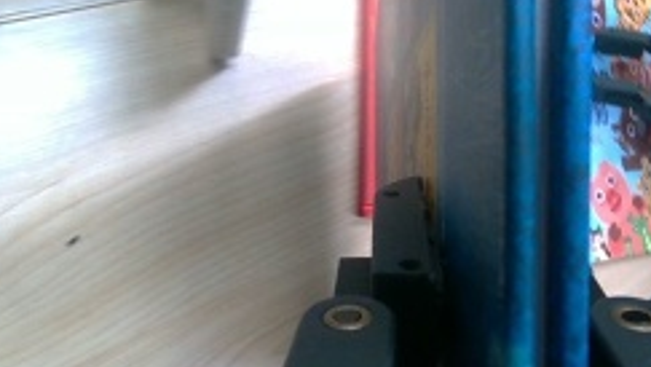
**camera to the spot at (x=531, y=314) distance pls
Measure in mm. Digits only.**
58

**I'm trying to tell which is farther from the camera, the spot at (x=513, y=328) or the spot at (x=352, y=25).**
spot at (x=352, y=25)

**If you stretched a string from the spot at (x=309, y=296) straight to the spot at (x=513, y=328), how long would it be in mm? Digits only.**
299

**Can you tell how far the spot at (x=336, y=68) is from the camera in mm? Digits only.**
373

